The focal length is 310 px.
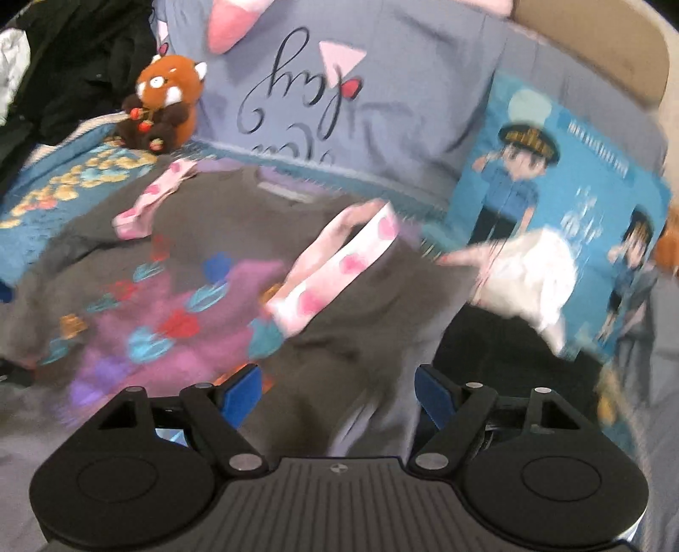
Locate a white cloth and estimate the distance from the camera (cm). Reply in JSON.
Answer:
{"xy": [535, 272], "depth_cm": 27.3}

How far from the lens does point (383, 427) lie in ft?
0.518

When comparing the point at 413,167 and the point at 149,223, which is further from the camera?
the point at 413,167

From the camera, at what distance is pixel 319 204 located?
0.328m

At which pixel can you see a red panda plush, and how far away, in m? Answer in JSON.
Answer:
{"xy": [164, 106], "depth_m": 0.475}

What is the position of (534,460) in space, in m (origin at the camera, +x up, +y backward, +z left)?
(-0.035, -0.049, -0.040)

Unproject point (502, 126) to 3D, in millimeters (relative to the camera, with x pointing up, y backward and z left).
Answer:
(263, -397, -255)

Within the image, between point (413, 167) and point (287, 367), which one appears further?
point (413, 167)

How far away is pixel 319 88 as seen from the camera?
1.716ft

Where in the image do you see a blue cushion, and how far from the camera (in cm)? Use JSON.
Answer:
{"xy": [565, 204], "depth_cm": 36.5}

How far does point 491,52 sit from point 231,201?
0.520 meters

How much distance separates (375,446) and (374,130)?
535mm

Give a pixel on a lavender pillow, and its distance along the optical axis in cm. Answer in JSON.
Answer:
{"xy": [382, 77], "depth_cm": 48.0}

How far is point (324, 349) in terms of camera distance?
21.2 cm

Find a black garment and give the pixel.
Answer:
(501, 340)

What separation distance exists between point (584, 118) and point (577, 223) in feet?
0.812

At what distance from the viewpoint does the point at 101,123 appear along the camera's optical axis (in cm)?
49.6

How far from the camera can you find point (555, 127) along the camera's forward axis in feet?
1.188

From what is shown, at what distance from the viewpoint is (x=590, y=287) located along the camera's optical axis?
14.61 inches

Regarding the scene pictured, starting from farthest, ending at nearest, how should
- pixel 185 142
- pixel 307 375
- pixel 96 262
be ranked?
1. pixel 185 142
2. pixel 96 262
3. pixel 307 375

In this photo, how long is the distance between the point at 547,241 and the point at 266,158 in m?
0.534

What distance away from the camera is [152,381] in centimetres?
18.7
